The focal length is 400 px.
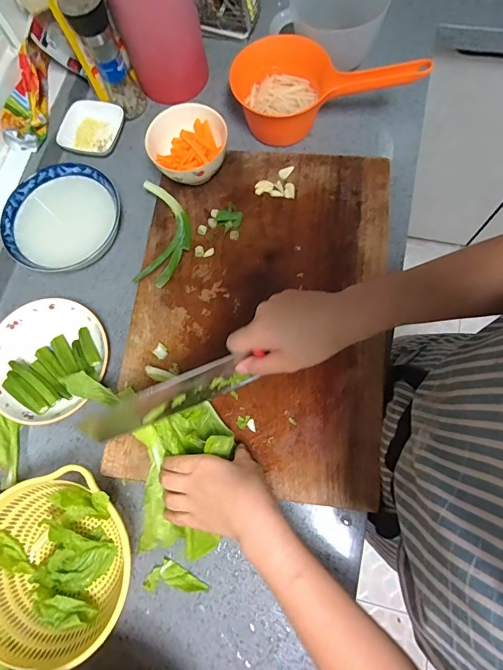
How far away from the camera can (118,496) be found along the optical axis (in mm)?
521

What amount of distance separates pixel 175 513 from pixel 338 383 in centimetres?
25.1

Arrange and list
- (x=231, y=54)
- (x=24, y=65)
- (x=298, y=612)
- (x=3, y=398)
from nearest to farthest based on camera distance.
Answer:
(x=298, y=612) < (x=3, y=398) < (x=24, y=65) < (x=231, y=54)

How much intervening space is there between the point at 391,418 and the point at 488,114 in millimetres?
780

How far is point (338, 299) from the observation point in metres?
0.36

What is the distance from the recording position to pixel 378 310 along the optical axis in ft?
1.13

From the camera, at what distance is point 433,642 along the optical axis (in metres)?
0.25

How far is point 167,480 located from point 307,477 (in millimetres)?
168

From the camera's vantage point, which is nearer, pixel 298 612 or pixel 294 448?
pixel 298 612

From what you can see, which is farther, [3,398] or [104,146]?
[104,146]

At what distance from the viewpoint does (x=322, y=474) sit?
1.594 feet

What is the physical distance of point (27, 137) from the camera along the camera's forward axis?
60.7 cm

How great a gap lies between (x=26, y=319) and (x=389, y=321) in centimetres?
49.9

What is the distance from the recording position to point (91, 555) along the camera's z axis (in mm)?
488

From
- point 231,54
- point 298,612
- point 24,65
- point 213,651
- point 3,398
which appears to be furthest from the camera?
point 231,54

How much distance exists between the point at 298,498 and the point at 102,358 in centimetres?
32.0

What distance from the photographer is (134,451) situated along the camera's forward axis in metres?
0.51

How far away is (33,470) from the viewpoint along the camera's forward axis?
0.54 meters

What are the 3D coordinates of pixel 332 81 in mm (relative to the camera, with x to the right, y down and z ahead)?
(121, -381, 599)

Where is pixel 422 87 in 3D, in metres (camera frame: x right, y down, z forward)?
(0.273, -0.393, 0.635)

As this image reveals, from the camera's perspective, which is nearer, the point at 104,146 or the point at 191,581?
the point at 191,581

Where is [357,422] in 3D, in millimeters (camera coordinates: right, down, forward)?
(132, 110, 500)

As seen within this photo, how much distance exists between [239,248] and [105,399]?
10.78 inches
